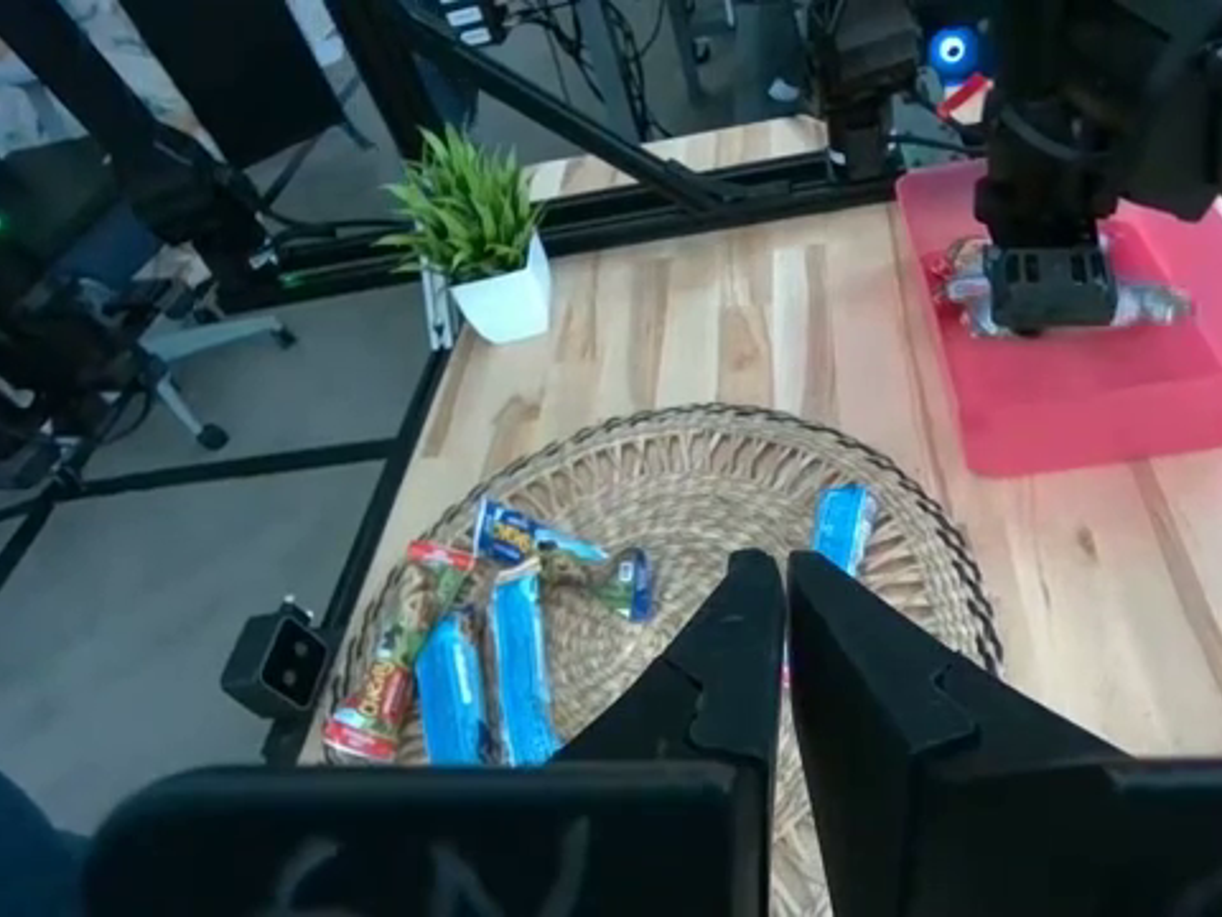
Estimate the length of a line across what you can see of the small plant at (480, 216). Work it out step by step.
Physical size ≈ 11.4 cm
Endpoints: (385, 187), (533, 233)
Size in pixels = √((533 - 385)² + (233 - 187)²) = 155 px
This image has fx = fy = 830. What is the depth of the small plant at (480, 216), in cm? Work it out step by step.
Depth = focal length × physical size / size in pixels = 830 × 11.4 / 155 = 61.0 cm
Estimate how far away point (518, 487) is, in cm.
56.2
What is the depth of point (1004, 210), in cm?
41.7
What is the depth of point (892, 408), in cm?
54.5
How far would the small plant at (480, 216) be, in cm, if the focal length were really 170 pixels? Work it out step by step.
Depth = focal length × physical size / size in pixels = 170 × 11.4 / 155 = 12.5 cm
